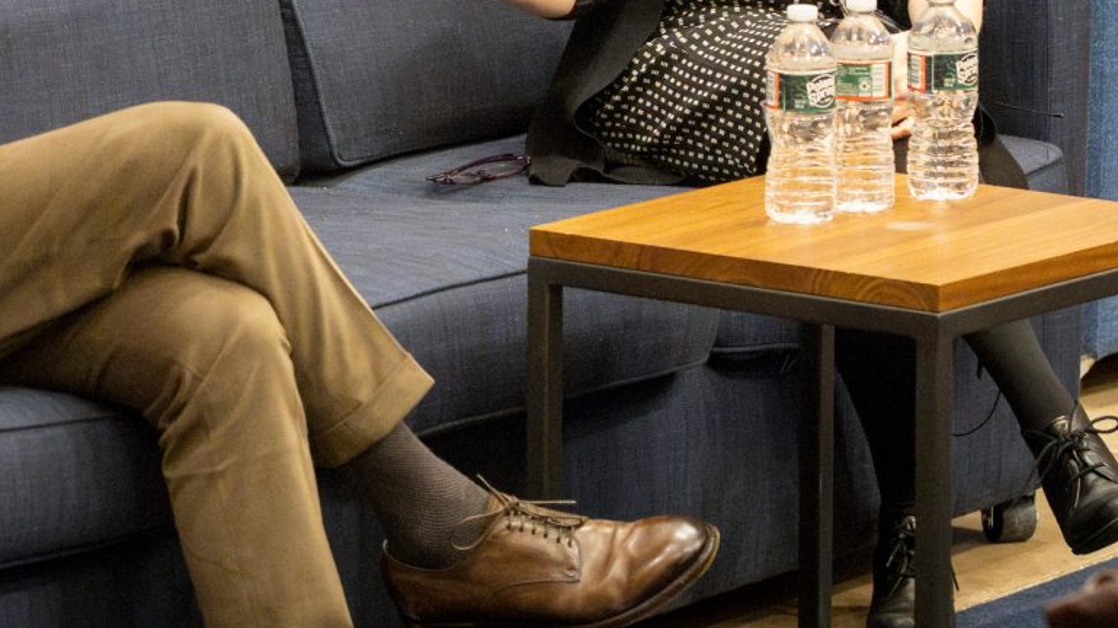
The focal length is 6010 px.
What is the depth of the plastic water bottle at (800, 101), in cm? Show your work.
Opposite edges: (800, 4), (799, 225)
True span ≈ 21.9 cm
Apparent span = √((800 − 799)² + (225 − 4)²) = 221 px
Depth = focal length × true span / apparent span = 6010 × 21.9 / 221 = 595.6 cm
